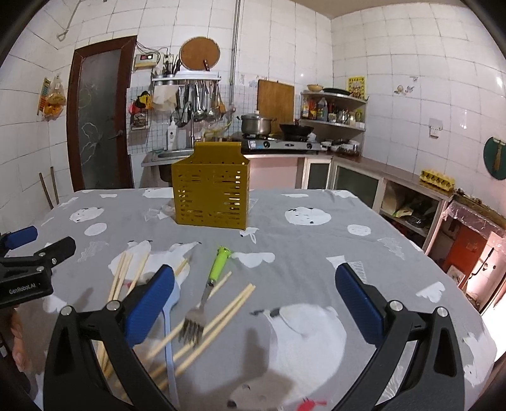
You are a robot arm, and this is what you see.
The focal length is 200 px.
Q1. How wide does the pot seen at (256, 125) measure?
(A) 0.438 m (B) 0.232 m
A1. B

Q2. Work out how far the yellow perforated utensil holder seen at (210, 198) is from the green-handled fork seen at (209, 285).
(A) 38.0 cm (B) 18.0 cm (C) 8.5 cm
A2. B

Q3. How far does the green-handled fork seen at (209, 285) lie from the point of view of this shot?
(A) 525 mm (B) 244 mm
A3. B

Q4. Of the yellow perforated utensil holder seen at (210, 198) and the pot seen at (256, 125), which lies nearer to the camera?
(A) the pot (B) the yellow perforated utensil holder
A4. B

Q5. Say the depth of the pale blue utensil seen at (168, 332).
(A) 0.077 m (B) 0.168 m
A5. B

